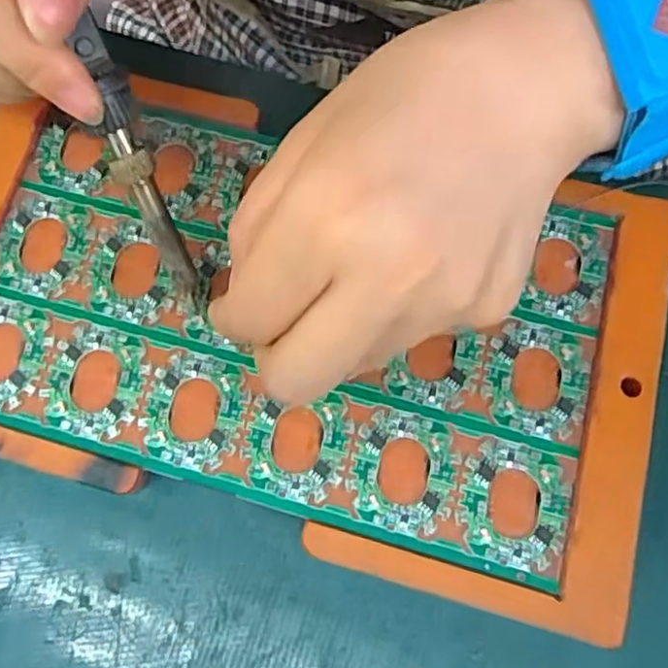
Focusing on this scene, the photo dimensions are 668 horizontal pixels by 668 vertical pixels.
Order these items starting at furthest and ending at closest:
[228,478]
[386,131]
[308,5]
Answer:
[308,5], [228,478], [386,131]

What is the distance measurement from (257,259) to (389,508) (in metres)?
0.093

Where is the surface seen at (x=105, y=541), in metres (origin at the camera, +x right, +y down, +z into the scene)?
(-0.074, 0.066, 0.213)

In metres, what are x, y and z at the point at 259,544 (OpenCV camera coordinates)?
(-0.024, 0.067, 0.217)

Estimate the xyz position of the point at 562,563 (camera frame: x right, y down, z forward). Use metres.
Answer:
(0.066, 0.067, 0.208)

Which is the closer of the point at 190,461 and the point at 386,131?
the point at 386,131

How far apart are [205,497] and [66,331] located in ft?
0.235

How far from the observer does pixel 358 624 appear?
0.212 meters

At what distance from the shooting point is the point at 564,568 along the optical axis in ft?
0.679

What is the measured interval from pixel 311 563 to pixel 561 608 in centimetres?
7.3

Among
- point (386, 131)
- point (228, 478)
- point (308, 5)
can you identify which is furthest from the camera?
point (308, 5)

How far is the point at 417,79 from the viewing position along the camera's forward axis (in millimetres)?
156

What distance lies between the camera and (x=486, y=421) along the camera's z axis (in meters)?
0.218

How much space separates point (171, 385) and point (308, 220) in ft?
0.296

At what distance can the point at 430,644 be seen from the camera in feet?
0.694

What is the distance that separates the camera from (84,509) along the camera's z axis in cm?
21.4

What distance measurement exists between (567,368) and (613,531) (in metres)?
0.049

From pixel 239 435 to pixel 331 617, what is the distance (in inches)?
2.43

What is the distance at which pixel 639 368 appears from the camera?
21.9cm

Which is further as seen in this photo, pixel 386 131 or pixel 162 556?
pixel 162 556

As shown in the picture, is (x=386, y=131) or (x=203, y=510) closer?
(x=386, y=131)

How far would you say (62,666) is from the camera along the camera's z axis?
8.07 inches

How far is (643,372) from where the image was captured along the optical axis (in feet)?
0.718
